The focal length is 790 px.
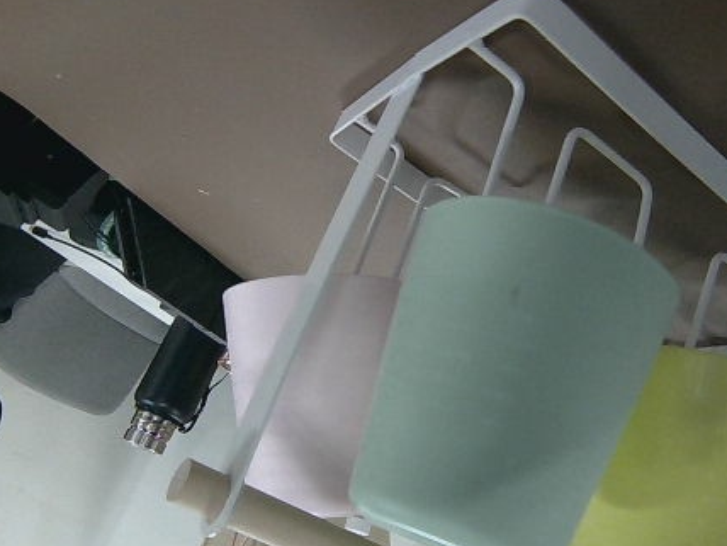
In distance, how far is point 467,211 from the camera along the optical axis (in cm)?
20.2

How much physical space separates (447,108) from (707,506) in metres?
0.176

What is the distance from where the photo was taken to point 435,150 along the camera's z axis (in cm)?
34.6

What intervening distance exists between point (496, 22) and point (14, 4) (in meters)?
0.255

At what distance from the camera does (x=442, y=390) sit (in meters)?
0.187

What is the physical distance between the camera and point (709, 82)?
0.248 metres

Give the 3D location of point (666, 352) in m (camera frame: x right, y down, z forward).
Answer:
(0.089, 0.024, 0.229)

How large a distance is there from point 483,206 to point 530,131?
11.8 centimetres

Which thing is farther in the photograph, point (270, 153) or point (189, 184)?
point (189, 184)

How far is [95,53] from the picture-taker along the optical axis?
1.293ft

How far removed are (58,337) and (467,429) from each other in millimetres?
1959

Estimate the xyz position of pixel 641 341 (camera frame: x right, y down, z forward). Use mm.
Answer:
(69, 17, 195)

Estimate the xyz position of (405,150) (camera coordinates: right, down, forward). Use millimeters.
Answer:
(19, -55, 357)

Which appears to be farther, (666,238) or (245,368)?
(666,238)

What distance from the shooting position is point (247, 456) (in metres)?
0.230

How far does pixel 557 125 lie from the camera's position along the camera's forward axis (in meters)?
0.296

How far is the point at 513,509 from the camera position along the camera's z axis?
0.580 feet

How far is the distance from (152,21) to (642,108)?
213mm

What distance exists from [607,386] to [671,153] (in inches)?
5.12

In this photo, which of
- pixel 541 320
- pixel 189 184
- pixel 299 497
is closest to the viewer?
pixel 541 320

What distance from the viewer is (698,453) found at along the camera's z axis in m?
0.219

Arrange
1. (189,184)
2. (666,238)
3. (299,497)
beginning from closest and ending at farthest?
(299,497)
(666,238)
(189,184)

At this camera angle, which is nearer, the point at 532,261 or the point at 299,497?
the point at 532,261
